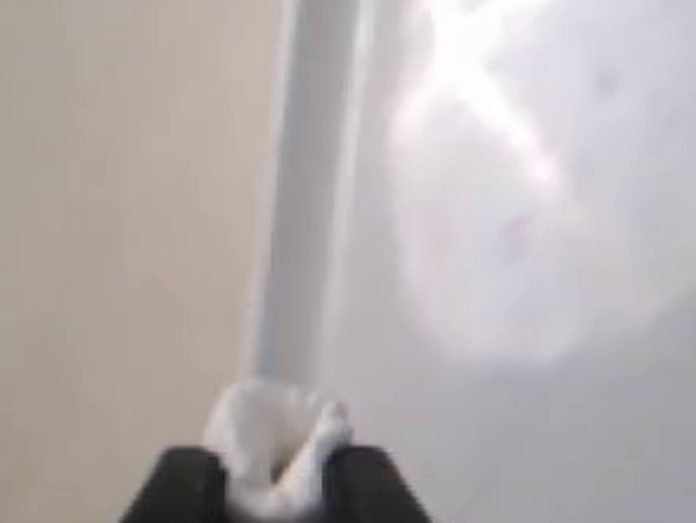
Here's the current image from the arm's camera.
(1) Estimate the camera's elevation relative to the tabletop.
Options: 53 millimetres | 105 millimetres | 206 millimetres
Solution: 206 millimetres
